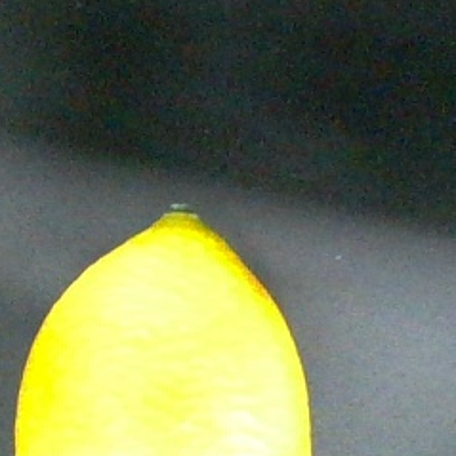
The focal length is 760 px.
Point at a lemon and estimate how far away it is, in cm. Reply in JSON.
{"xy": [166, 449], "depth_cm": 14.8}
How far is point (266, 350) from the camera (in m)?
0.163
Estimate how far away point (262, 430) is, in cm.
15.7
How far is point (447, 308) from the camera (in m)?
0.208
